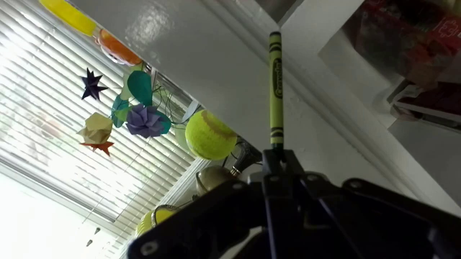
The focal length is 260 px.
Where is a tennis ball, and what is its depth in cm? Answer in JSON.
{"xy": [210, 137], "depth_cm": 29.8}
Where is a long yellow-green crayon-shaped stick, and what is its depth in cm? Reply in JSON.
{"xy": [276, 79], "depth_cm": 17.3}
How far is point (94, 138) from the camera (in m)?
0.359
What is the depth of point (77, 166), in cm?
69.5
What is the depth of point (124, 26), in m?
0.192
